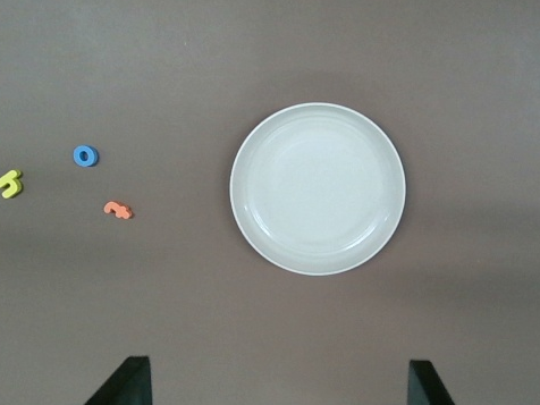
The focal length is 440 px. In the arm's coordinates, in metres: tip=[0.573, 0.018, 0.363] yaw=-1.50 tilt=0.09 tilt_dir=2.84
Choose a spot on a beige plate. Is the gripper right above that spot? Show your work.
Beige plate: pixel (319, 187)
Going straight down, the gripper lands at: (310, 199)
Offset right in the image ~ 0.010 m
Offset up in the image ~ 0.013 m
Image right, in the arm's axes = (cos(yaw), sin(yaw)) = (cos(-1.50), sin(-1.50)) = (0.071, -0.997)
Image up, in the arm's axes = (-sin(yaw), cos(yaw)) = (0.997, 0.071)
Move = offset right * image right + offset up * image up = 0.010 * (0.071, -0.997) + 0.013 * (0.997, 0.071) = (0.014, -0.009) m
Goal = tip + move = (0.573, 0.018) + (0.014, -0.009) = (0.587, 0.009) m
Distance to move = sqrt(0.014**2 + (-0.009)**2) = 0.017 m
Lined up (within 0.02 m)? 0.017 < 0.02, so yes
